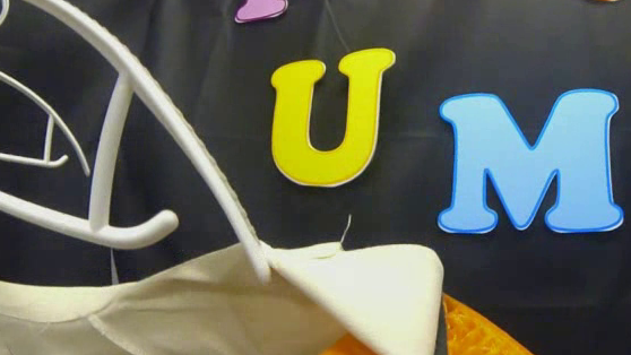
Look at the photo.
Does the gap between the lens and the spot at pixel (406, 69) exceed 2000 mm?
No.

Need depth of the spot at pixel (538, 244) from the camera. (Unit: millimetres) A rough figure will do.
Approx. 558 mm.

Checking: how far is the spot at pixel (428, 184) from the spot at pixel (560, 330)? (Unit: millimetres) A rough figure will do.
Approx. 434 mm.

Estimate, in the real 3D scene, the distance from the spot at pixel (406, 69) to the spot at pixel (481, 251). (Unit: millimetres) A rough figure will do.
Approx. 436 mm.

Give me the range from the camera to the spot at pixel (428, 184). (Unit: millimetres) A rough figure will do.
Approx. 655 mm.

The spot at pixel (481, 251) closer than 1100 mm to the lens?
Yes.

